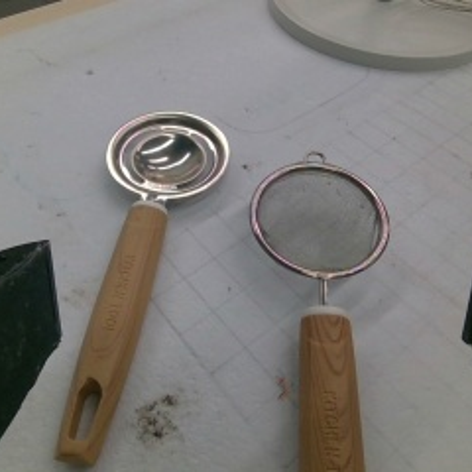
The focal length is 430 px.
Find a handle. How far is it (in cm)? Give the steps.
Location: (113, 335)
Edge pixels: (89, 326), (136, 340)
Size in the image = √((136 - 89)² + (340 - 326)²) = 49 px
Actual size ≈ 2.1 cm
Depth = focal length · actual size / size in the image = 430 · 2.1 / 49 = 18.4 cm
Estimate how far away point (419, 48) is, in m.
0.34
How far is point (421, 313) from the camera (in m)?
0.21
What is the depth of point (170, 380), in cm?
18.7
